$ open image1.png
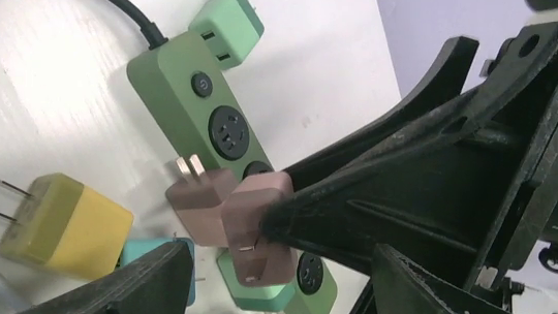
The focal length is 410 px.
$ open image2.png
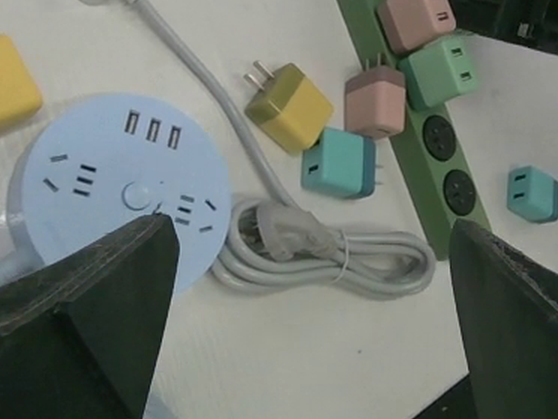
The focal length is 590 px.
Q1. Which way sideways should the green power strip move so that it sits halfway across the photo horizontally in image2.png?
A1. left

